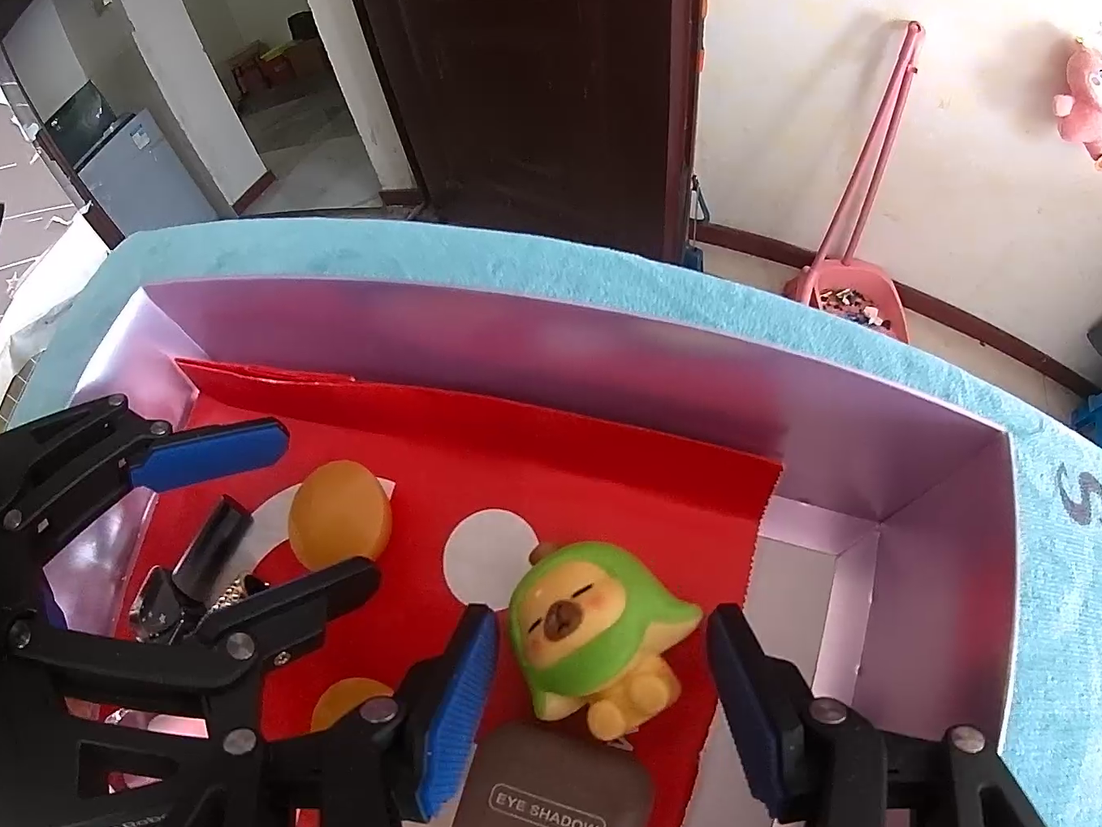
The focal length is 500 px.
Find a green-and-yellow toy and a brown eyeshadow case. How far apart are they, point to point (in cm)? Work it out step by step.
Green-and-yellow toy: pixel (592, 623), depth ≈ 10.4 cm
Brown eyeshadow case: pixel (551, 818), depth ≈ 10.4 cm
Gap across the image ≈ 5.4 cm
Depth gap = 10.4 − 10.4 = 0.0 cm
Total distance = √(gap across the image² + depth gap²) = √(5.4² + 0.0²) = 5.4 cm
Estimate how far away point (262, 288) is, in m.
0.12
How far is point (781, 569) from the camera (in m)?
0.14
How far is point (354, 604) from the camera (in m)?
0.12
